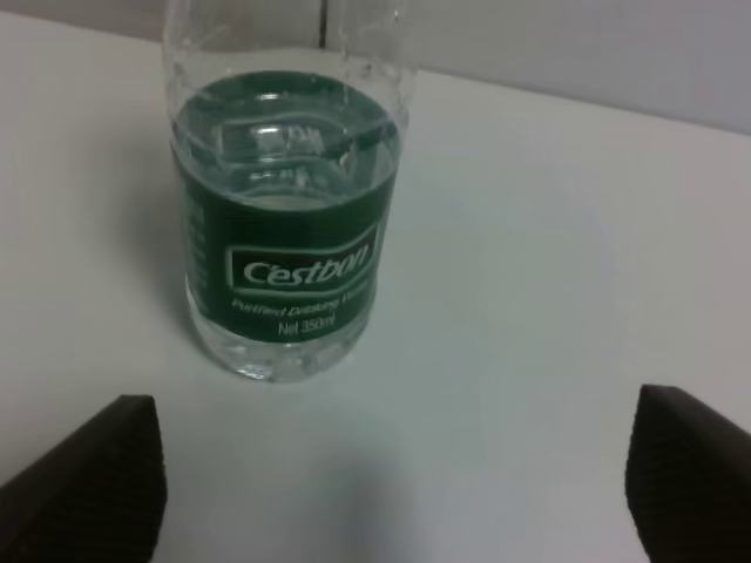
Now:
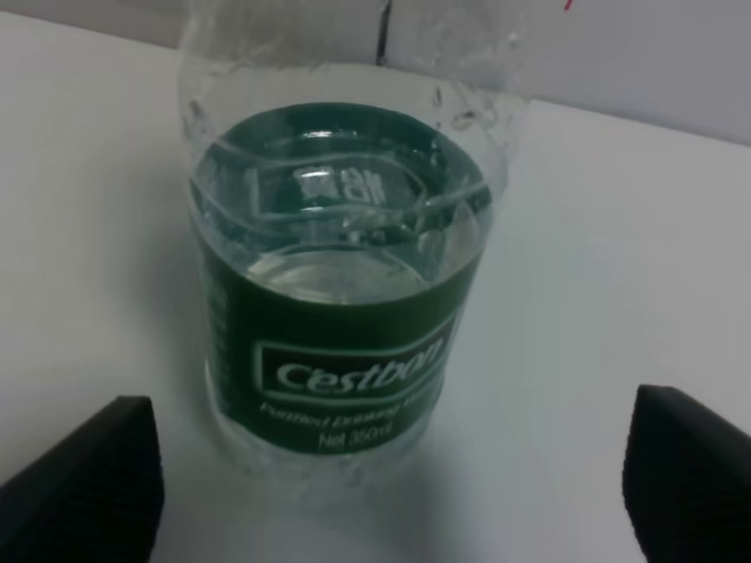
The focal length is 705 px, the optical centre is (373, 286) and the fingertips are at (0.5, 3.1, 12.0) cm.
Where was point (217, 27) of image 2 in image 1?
[192, 9]
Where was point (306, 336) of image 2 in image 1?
[264, 237]
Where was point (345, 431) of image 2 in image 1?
[298, 320]
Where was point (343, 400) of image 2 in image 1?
[295, 292]
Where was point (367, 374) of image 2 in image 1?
[312, 270]
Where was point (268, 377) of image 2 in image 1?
[237, 275]
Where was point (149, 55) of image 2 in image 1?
[130, 45]
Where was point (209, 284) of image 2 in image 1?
[190, 206]
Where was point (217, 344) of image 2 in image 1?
[197, 255]
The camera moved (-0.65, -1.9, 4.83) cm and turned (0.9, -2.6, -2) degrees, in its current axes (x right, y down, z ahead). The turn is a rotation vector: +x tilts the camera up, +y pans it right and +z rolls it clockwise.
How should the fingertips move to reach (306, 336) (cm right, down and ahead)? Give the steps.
In image 1: (264, 237)
Lens distortion: small
Corrected for the turn = (264, 237) rotated by (-0.9, 2.6, 2) degrees = (298, 245)
Shift in y = 245 − 336 = -91 px
Pixels from centre = 245 − 286 = -41 px
Depth = (focal length × move down − pixels from centre × move ahead) / shift = (705 × (-1.9) − (-41) × 4.83) / (-91) = (-1339.5 − (-198.03)) / (-91) = -1141.47 / (-91) = 12.5 cm
Right of the camera = (x − centre x) × depth / focal length = (306 − 373) × 12.5 / 705 = -1.2 cm
Down from the camera = (y − centre y) × depth / focal length = (336 − 286) × 12.5 / 705 = 0.9 cm
From the fingertips = (right, down, depth) − fingertips = (-1.2, 0.9, 12.5) − (0.5, 3.1, 12.0) = (-1.7, -2.2, 0.5) cm
Is that point where the fingertips would close? no
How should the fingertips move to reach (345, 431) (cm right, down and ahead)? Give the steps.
In image 1: (298, 320)
Lens distortion: small
Corrected for the turn = (298, 320) rotated by (-0.9, 2.6, 2) degrees = (329, 329)
Shift in y = 329 − 431 = -102 px
Pixels from centre = 329 − 286 = 43 px
Depth = (focal length × move down − pixels from centre × move ahead) / shift = (705 × (-1.9) − 43 × 4.83) / (-102) = (-1339.5 − 207.69) / (-102) = -1547.19 / (-102) = 15.2 cm
Right of the camera = (x − centre x) × depth / focal length = (345 − 373) × 15.2 / 705 = -0.6 cm
Down from the camera = (y − centre y) × depth / focal length = (431 − 286) × 15.2 / 705 = 3.1 cm
From the fingertips = (right, down, depth) − fingertips = (-0.6, 3.1, 15.2) − (0.5, 3.1, 12.0) = (-1.1, 0.0, 3.2) cm
Is that point where the fingertips would close? no
